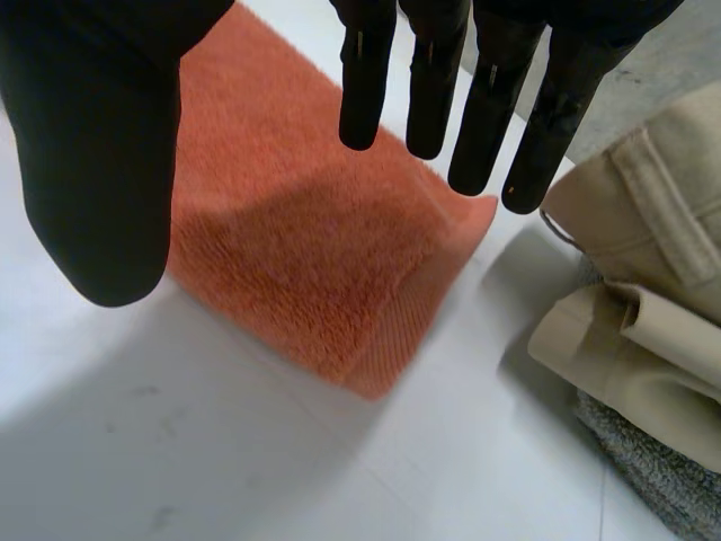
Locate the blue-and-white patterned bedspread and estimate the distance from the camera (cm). I'd need a view that shows the blue-and-white patterned bedspread, and this one doesn't.
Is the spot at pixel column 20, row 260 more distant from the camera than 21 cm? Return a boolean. False
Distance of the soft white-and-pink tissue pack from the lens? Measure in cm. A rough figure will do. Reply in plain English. I don't see the soft white-and-pink tissue pack anywhere in the frame.
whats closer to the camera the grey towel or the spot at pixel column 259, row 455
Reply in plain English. the spot at pixel column 259, row 455
